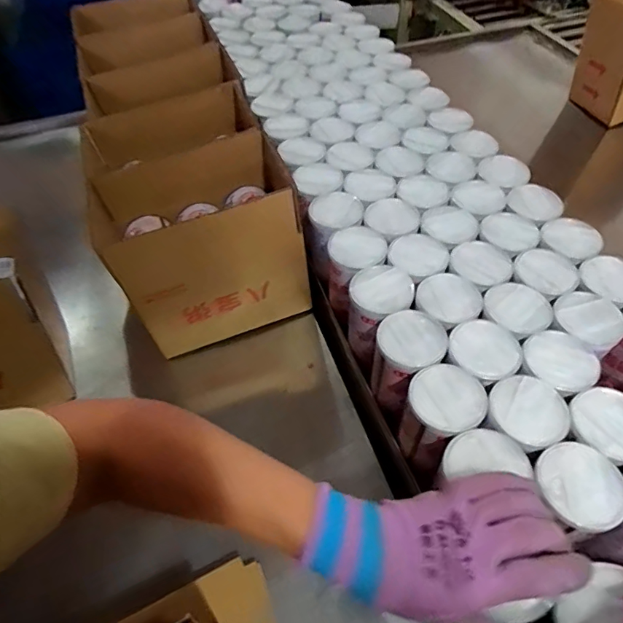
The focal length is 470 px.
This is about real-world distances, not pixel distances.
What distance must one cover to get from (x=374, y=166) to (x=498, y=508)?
0.433 m

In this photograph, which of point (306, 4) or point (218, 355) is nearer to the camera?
point (218, 355)

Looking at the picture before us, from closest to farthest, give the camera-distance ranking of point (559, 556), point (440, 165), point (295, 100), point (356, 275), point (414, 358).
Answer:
point (559, 556), point (414, 358), point (356, 275), point (440, 165), point (295, 100)

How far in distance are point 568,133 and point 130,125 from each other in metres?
0.836

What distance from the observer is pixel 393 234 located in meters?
0.523

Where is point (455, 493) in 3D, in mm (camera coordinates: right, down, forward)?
(99, 125, 321)

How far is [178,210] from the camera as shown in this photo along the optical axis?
0.567 metres

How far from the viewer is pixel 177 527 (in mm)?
469

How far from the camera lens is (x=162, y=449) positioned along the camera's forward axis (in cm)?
31.0

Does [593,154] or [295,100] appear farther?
[593,154]

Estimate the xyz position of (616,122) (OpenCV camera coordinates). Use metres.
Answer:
(0.569, -0.352, 0.874)

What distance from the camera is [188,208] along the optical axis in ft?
1.871

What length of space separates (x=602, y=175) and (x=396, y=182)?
65.3 cm

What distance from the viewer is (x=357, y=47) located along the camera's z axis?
0.803 m

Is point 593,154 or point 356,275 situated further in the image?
point 593,154

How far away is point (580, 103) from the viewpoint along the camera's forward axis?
35.33 inches

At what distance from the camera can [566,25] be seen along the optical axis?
55.47 inches

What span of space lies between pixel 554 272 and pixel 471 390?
0.177 m

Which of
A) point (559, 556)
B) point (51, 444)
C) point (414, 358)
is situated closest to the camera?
point (51, 444)

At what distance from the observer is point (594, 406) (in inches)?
15.37

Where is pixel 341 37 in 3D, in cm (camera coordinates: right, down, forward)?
(5.2, -47.9, 82.1)

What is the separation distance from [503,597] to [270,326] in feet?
1.337

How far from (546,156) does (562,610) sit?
93.8 centimetres
